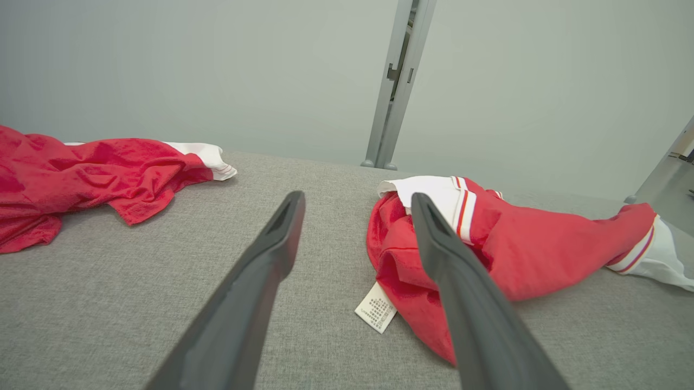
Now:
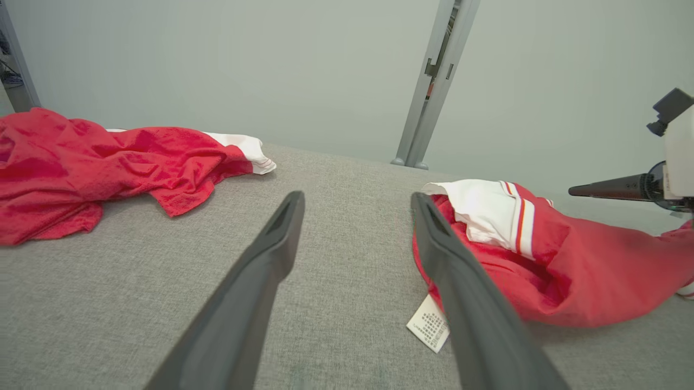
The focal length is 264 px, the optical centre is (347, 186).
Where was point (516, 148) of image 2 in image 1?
[477, 145]
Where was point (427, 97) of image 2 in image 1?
[391, 100]
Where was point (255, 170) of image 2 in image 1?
[215, 177]
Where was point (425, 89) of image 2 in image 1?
[389, 93]
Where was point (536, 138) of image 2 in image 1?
[494, 136]
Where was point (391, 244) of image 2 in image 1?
[346, 239]
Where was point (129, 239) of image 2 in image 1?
[88, 248]
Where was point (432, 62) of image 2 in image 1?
[394, 67]
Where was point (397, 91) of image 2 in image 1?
[362, 96]
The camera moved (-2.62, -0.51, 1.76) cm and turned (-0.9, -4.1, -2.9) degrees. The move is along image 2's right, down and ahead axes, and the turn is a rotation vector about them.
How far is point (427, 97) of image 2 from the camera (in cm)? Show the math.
In image 1: (391, 100)
Lens distortion: small
Corrected for the turn = (391, 100) rotated by (0.9, 4.1, 2.9) degrees = (415, 97)
Parallax in x = 415 - 427 = -12 px
Pixels from centre = 415 - 347 = 68 px
Depth = (focal length · move right - pixels from centre · move ahead) / parallax = (264 · (-2.62) - 68 · 1.76) / (-12) = (-691.68 - 119.68) / (-12) = -811.36 / (-12) = 67.6 cm
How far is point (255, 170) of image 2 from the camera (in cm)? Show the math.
In image 1: (215, 177)
Lens distortion: small
Corrected for the turn = (215, 177) rotated by (0.9, 4.1, 2.9) degrees = (238, 167)
Parallax in x = 238 - 255 = -17 px
Pixels from centre = 238 - 347 = -109 px
Depth = (focal length · move right - pixels from centre · move ahead) / parallax = (264 · (-2.62) - (-109) · 1.76) / (-17) = (-691.68 - (-191.84)) / (-17) = -499.84 / (-17) = 29.4 cm
